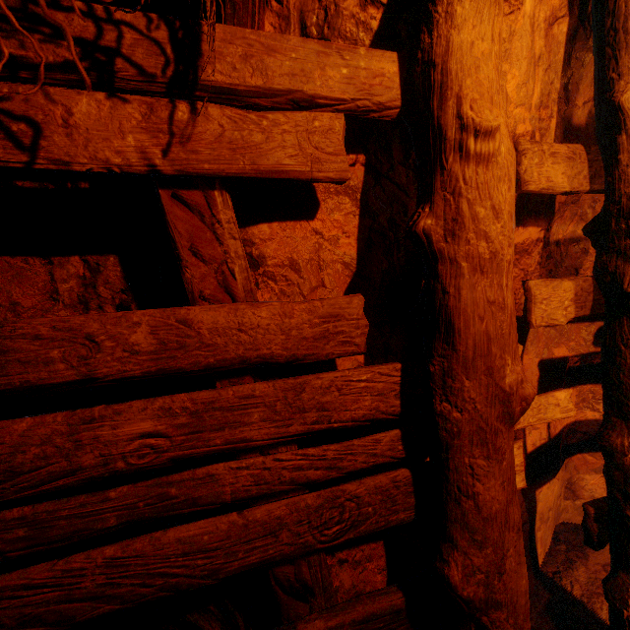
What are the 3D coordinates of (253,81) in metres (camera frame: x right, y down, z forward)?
(-0.22, -0.84, 1.14)

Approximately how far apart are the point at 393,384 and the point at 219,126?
120 cm

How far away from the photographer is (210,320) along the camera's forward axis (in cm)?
112

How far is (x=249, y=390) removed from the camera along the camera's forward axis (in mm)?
1184

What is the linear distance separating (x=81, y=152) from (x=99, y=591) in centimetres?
144

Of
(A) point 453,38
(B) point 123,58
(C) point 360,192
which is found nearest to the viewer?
(B) point 123,58

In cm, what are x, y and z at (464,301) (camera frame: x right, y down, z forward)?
(54, -5, 114)

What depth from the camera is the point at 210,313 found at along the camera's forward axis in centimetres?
112

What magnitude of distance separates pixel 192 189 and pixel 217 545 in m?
1.32

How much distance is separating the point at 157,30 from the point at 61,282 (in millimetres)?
1047

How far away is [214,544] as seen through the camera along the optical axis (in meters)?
1.16

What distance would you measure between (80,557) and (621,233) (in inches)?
105

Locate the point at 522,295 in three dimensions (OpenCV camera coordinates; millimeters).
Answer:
(1398, -129, 2125)

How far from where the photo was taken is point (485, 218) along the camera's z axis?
1.12m

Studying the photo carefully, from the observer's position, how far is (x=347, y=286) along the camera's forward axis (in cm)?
155

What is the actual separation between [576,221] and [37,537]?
3273 mm

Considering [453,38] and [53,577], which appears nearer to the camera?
[53,577]

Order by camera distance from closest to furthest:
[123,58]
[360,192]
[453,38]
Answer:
1. [123,58]
2. [453,38]
3. [360,192]

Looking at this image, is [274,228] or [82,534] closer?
[82,534]

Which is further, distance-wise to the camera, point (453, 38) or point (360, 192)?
point (360, 192)

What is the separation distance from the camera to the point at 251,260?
142 centimetres

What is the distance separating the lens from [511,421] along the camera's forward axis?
1.20 metres

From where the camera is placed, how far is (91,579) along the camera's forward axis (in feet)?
3.45
